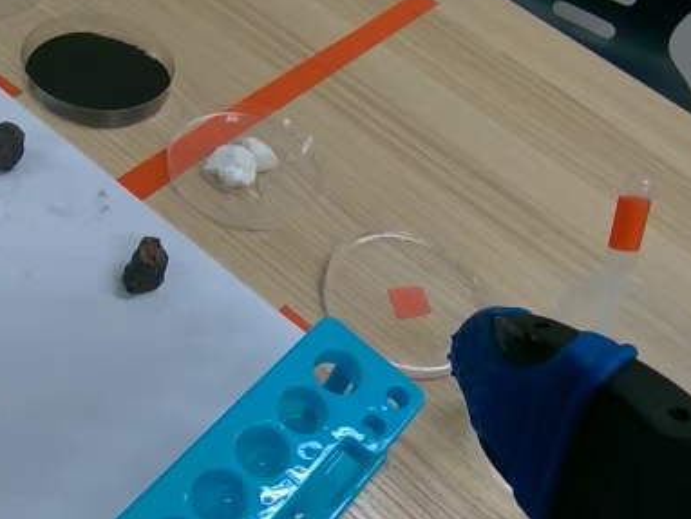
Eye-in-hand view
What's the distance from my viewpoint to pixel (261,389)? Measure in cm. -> 24.9 cm
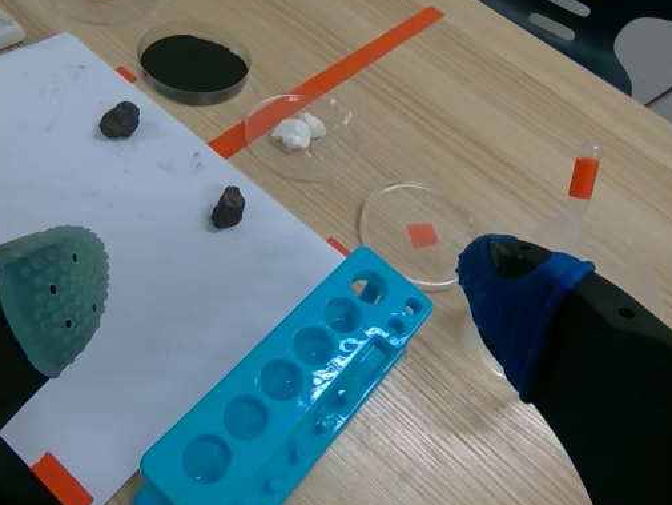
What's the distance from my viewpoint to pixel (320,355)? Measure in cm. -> 24.4 cm
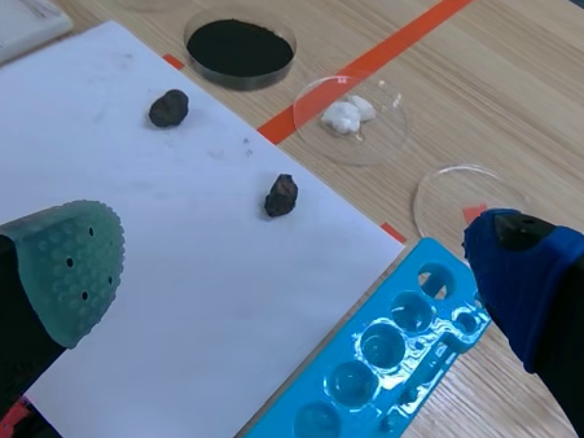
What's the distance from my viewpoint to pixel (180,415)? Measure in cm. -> 26.8 cm
